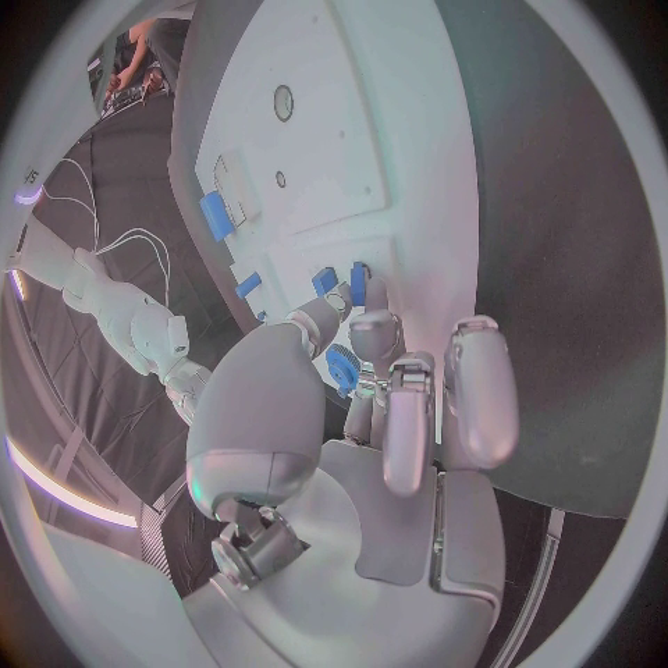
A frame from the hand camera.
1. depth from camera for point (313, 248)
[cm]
17.0 cm
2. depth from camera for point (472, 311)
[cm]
10.7 cm
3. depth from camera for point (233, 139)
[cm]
14.8 cm
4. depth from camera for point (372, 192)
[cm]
10.1 cm
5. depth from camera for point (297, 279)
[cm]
21.8 cm
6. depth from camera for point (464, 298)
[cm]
10.6 cm
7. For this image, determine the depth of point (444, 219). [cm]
8.9 cm
